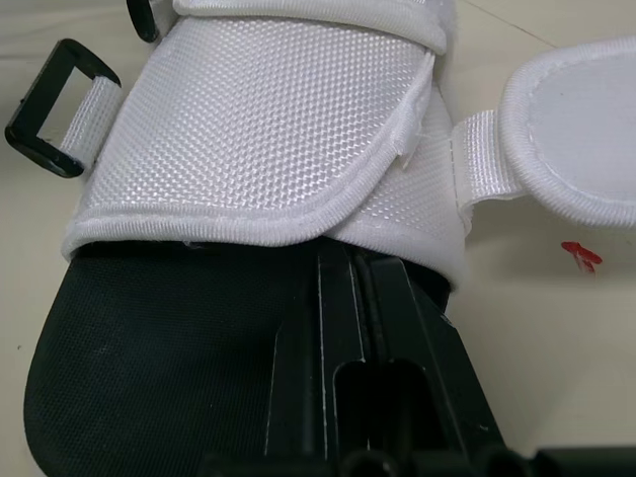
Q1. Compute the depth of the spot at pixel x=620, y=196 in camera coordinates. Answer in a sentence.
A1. From the look of it, the spot at pixel x=620, y=196 is 8.3 cm from the camera.

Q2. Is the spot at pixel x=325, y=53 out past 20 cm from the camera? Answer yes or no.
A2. no

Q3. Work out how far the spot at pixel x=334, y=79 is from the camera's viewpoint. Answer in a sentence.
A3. From where the picture was taken, the spot at pixel x=334, y=79 is about 9.5 cm away.

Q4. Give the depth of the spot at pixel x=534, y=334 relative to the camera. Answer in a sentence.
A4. From where the picture was taken, the spot at pixel x=534, y=334 is about 10.6 cm away.

